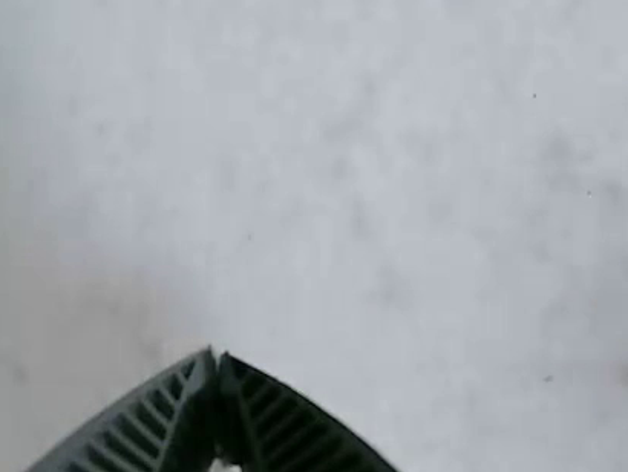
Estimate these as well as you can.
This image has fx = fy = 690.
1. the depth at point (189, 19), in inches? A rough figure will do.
About 7 inches.
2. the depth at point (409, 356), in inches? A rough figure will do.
About 6 inches.
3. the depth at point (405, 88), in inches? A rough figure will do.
About 7 inches.
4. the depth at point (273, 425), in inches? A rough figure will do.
About 4 inches.
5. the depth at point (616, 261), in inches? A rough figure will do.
About 6 inches.
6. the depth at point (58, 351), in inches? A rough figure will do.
About 6 inches.
